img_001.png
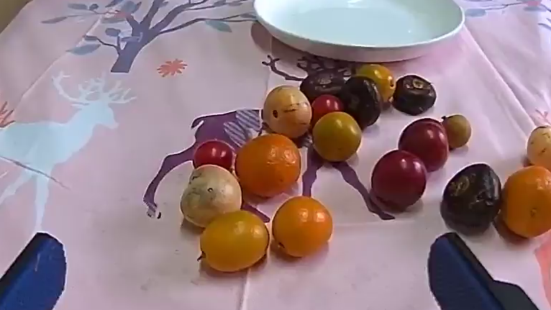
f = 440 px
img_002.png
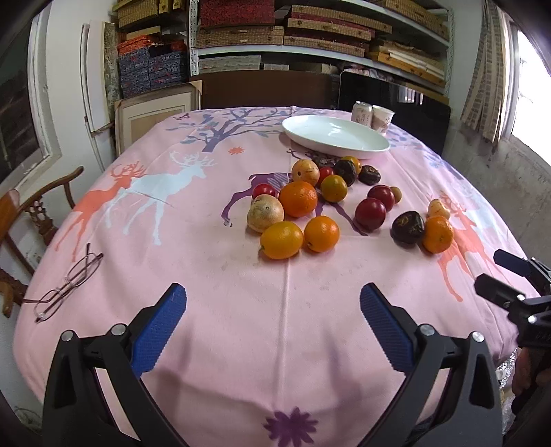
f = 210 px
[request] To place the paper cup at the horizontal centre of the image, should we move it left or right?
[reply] left
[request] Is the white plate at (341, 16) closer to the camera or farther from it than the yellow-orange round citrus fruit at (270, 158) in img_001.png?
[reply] farther
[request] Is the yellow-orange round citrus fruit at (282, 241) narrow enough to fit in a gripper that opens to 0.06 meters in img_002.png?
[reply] Yes.
